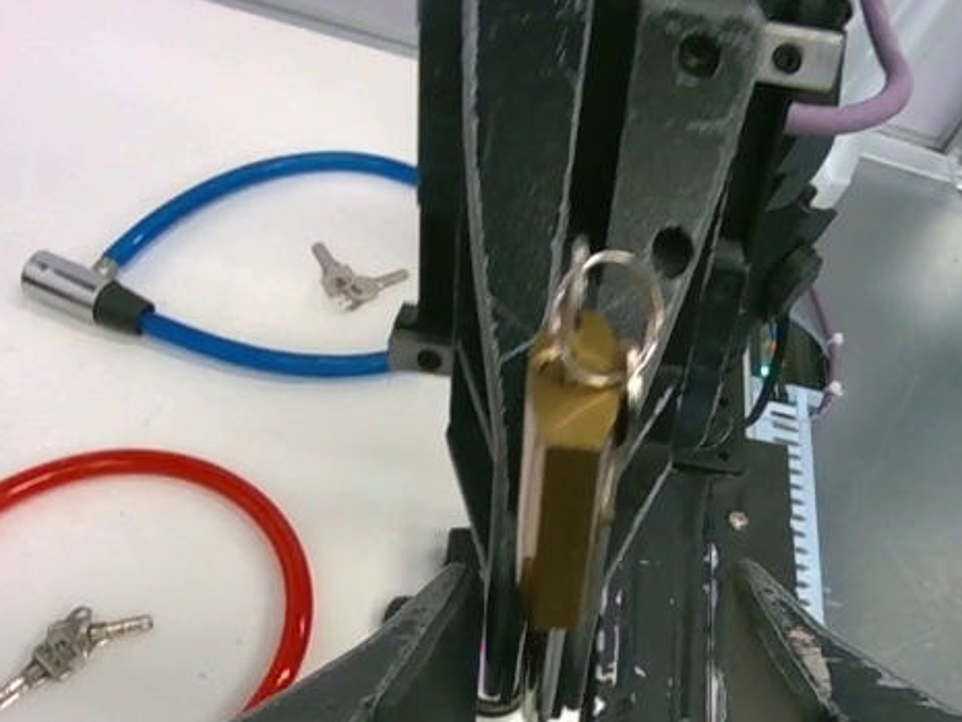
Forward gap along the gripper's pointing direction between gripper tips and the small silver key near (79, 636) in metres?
0.107 metres along the approach axis.

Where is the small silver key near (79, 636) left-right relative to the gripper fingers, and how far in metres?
0.227 metres to the left, roughly.

